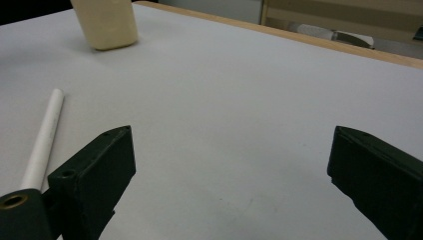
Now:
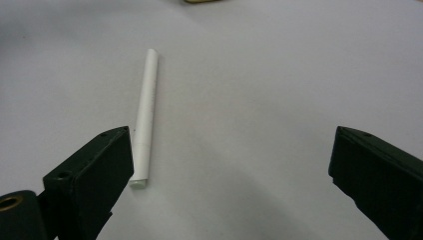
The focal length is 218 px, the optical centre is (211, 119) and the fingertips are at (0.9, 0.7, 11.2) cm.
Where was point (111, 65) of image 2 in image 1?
[16, 107]
